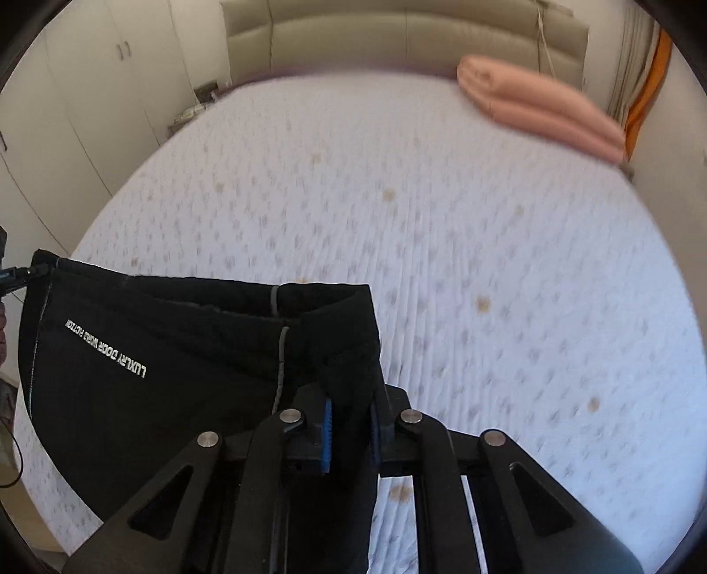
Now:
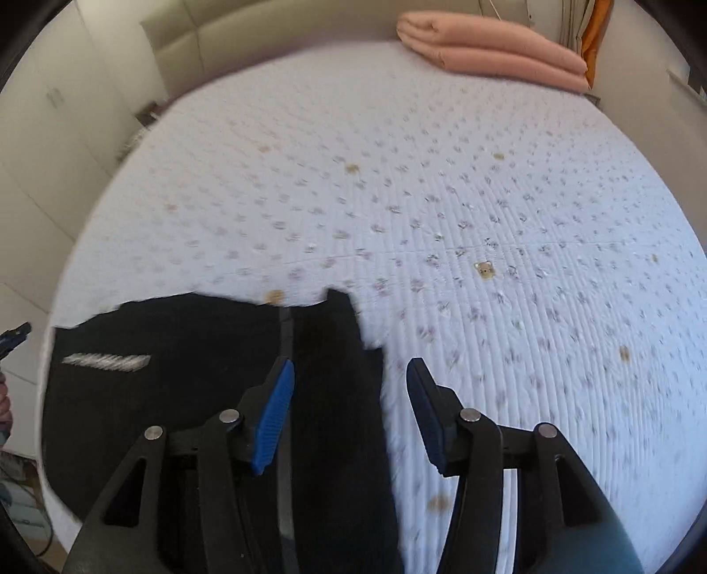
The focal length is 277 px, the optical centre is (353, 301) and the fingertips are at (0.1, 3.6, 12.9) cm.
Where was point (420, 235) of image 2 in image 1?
[435, 263]
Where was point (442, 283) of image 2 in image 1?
[444, 307]
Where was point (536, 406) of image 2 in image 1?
[503, 424]
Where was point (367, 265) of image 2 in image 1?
[385, 278]
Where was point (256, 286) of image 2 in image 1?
[287, 273]
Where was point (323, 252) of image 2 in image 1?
[351, 258]
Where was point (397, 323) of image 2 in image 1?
[399, 332]
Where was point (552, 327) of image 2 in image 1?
[531, 364]
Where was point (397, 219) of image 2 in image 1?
[418, 246]
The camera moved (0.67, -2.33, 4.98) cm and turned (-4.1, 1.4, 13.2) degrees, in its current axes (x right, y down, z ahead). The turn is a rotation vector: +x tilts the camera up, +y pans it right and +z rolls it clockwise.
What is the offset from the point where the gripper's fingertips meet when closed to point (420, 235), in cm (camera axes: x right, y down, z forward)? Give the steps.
In image 1: (435, 263)
Lens distortion: small
With the camera's turn undone = (435, 263) rotated by (4.1, -1.4, -13.2) degrees = (416, 226)
Parallax in y = 226 - 235 = -9 px, too small to triangulate
Estimated depth ≈ 31.8 cm
Right of the camera ≈ 8.1 cm
Down from the camera ≈ -7.9 cm
Offset = (right, down, depth) - fingertips = (8.1, -7.9, 31.8) - (0.1, 3.6, 12.9) = (8.0, -11.5, 18.9) cm
Would the fingertips close on that exact spot? no
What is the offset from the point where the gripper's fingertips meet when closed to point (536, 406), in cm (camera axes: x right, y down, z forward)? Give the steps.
In image 1: (503, 424)
Lens distortion: too large to triangulate
Estimated depth ≈ 21.2 cm
Right of the camera ≈ 17.9 cm
Down from the camera ≈ 10.3 cm
Offset = (right, down, depth) - fingertips = (17.9, 10.3, 21.2) - (0.1, 3.6, 12.9) = (17.8, 6.7, 8.3) cm
Would the fingertips close on that exact spot? no
